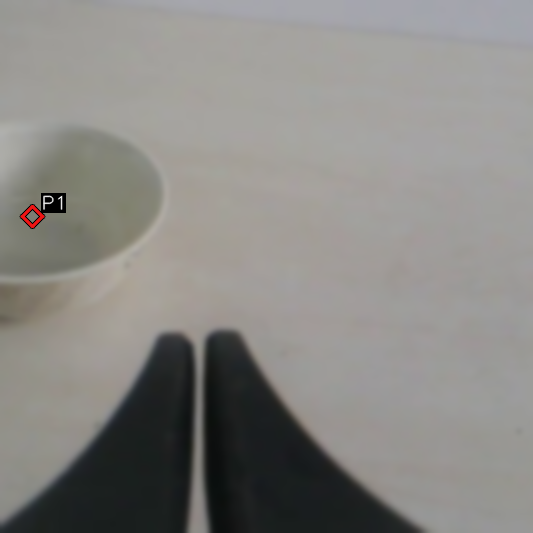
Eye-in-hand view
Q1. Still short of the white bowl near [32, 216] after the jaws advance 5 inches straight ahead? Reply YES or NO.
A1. YES

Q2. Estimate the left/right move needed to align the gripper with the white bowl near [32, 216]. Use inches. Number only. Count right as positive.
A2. -3.7

